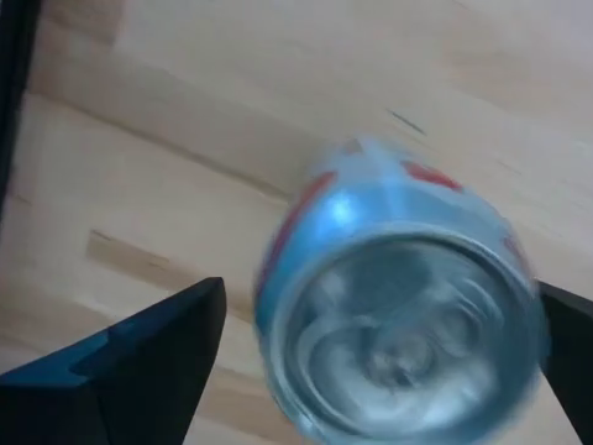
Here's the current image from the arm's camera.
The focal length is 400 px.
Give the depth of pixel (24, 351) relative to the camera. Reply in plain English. It's roughly 24.3cm from the lens.
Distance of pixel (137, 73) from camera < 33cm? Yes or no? Yes.
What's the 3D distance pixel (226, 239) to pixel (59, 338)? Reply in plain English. Roughly 11.6cm in a straight line.
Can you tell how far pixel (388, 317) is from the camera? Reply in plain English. Around 9.1cm.
